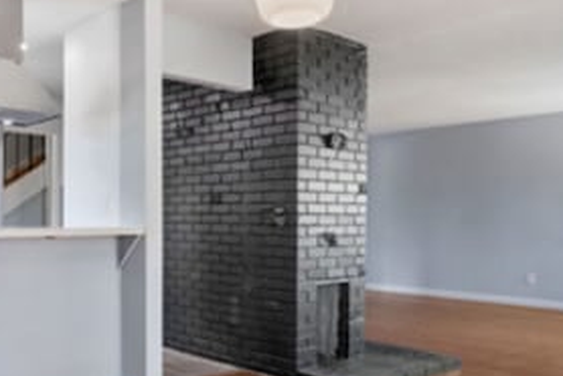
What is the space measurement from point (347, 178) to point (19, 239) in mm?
2455

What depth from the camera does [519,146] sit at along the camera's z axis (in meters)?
8.21

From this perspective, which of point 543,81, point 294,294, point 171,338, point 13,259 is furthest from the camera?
point 543,81

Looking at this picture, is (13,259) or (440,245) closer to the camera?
(13,259)

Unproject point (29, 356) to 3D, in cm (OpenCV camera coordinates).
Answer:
(-138, 93, 304)

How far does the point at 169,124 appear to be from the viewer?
197 inches

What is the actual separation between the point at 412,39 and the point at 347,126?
77 centimetres

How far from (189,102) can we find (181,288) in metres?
1.52

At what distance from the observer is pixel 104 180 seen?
12.0 ft

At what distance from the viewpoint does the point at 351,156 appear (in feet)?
15.2

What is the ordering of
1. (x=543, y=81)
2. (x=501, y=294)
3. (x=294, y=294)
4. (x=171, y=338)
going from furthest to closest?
(x=501, y=294) → (x=543, y=81) → (x=171, y=338) → (x=294, y=294)

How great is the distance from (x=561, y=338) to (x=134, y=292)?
435cm

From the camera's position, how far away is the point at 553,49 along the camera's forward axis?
5146 millimetres

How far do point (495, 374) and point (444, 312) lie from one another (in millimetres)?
2816

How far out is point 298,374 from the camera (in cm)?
402

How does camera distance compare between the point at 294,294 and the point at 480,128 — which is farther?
the point at 480,128

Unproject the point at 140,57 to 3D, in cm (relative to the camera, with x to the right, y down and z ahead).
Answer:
(-83, -76, 344)

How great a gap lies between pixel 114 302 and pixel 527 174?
6.15 meters

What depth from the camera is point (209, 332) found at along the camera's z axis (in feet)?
15.1

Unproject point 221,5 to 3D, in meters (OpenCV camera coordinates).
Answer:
(-0.39, -1.10, 3.68)

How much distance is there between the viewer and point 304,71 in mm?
4270

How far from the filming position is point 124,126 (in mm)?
3507

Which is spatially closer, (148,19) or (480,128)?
(148,19)
